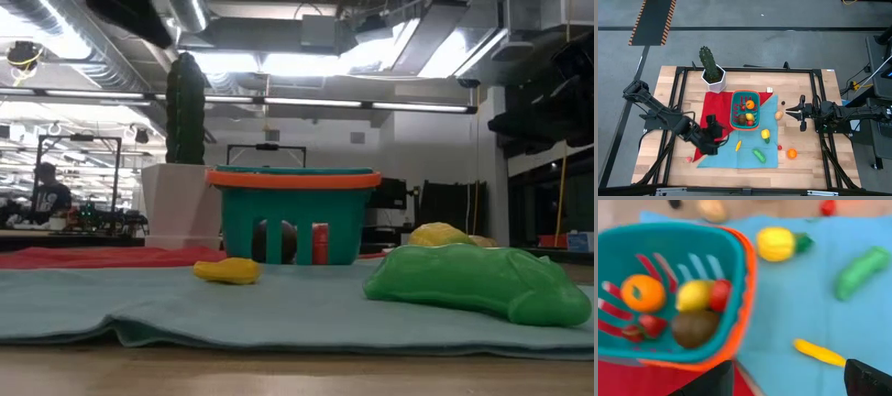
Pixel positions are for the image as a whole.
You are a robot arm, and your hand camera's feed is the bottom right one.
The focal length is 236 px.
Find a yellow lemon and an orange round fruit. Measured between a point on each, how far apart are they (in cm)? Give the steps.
Yellow lemon: at (692, 293), depth ≈ 30.4 cm
Orange round fruit: at (643, 293), depth ≈ 31.1 cm
Difference across the image ≈ 6.7 cm
Depth difference = 31.1 − 30.4 = 0.7 cm
Total distance = √(difference across the image² + depth difference²) = √(6.7² + 0.7²) = 6.7 cm
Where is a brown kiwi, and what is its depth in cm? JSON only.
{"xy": [694, 327], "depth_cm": 27.7}
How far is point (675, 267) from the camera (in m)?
0.331
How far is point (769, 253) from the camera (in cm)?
32.6
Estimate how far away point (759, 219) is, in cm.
38.9
